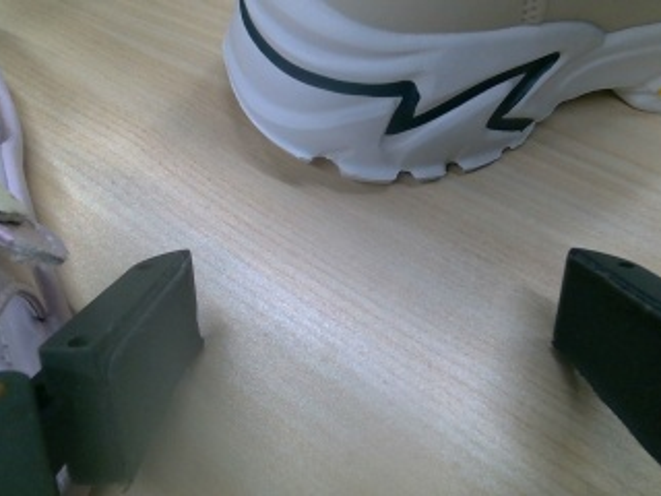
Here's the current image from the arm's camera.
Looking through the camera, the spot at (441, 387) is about 9.8 cm away.
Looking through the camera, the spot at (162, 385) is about 7.5 cm away.
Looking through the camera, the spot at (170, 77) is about 14.3 cm away.
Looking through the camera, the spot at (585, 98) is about 13.4 cm away.
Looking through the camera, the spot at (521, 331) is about 10.3 cm away.
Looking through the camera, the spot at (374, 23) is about 9.1 cm away.
